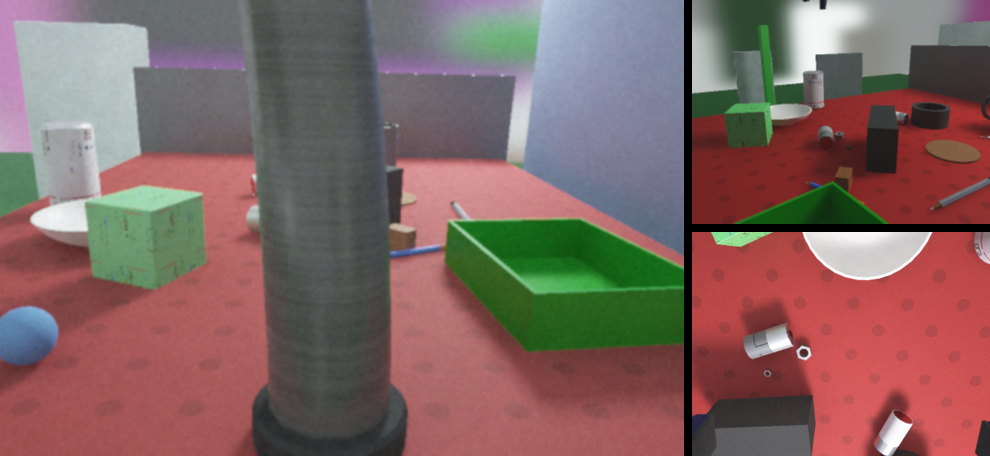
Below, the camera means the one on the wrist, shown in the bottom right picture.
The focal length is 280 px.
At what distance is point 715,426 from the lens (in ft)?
1.14

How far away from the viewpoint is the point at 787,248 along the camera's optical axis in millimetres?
358

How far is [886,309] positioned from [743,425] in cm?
24.1

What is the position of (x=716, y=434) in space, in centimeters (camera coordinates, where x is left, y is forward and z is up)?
(15.9, 34.4, -11.6)

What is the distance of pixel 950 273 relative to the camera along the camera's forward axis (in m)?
0.37

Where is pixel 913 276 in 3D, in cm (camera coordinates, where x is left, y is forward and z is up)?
(-9.2, 37.2, 8.6)

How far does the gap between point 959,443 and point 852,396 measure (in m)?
0.19

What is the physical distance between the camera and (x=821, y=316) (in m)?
0.38

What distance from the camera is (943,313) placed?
38.7cm

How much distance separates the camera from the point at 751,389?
0.41 meters

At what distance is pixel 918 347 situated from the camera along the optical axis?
40.0 cm

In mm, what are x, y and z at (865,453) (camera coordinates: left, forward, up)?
(-39, 450, -177)

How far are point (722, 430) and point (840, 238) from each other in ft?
0.93

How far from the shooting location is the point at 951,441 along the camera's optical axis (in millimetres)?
446

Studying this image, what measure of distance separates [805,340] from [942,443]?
0.885 feet

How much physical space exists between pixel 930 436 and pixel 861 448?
108 mm

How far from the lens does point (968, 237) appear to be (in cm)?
36.0

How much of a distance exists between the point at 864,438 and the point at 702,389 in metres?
0.26
